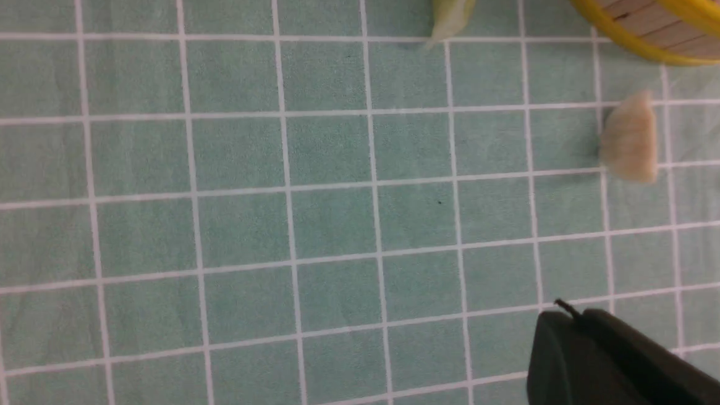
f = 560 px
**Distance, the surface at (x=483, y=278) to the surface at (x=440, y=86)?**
0.116 meters

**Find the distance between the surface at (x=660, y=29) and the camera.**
0.321 meters

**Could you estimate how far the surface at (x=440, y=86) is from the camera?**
0.327 meters

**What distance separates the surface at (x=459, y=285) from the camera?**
0.325 meters

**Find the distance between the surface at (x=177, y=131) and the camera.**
0.292 meters

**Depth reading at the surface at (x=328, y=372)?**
0.307 meters

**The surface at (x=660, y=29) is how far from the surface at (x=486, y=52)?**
0.097 meters

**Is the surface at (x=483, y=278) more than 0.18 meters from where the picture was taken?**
yep

